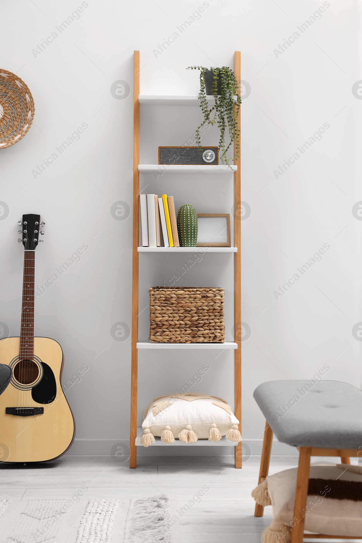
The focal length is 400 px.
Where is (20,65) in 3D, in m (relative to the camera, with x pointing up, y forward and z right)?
(1.06, 2.05, -0.83)

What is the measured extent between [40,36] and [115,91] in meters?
0.48

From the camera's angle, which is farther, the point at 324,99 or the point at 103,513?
the point at 324,99

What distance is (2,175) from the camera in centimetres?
204

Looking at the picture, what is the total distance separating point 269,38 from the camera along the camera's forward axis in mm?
2076

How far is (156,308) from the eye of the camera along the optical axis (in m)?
1.87

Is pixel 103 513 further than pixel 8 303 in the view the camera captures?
No

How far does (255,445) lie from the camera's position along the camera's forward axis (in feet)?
6.63

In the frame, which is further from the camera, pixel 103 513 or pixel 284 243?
pixel 284 243

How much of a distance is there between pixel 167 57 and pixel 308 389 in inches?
68.3

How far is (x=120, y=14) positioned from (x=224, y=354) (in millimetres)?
1830

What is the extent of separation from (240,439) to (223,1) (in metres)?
2.19

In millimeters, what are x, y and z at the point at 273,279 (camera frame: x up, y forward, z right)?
(-40, 2074, 480)

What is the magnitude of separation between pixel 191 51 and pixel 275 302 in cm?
137

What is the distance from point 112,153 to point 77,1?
0.81 meters

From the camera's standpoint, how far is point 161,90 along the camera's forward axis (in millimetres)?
2043

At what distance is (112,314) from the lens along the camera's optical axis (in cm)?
205

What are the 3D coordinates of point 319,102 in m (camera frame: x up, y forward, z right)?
(0.89, 2.09, 0.73)

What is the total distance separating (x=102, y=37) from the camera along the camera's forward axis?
2.05m

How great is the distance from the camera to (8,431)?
72.8 inches

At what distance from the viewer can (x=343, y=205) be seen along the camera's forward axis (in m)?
2.09
